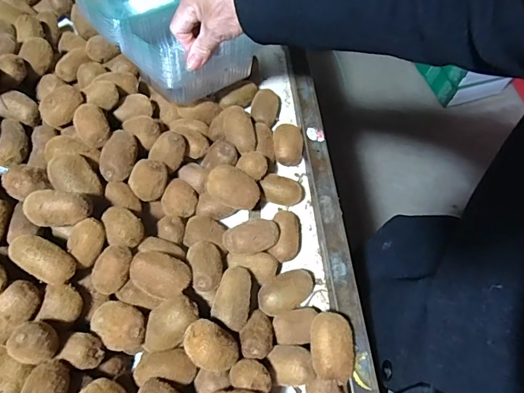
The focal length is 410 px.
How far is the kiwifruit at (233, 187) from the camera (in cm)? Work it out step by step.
Endpoints: (208, 174), (258, 201)
True span ≈ 7.2 cm
Apparent span = sqrt((258 - 208)^2 + (201 - 174)^2) = 57 px
Distance = focal length * true span / apparent span = 410 * 7.2 / 57 = 51.8 cm
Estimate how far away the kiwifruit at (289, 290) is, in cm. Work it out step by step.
Endpoints: (258, 301), (314, 282)
True span ≈ 7.2 cm
Apparent span = sqrt((314 - 258)^2 + (301 - 282)^2) = 59 px
Distance = focal length * true span / apparent span = 410 * 7.2 / 59 = 50.0 cm
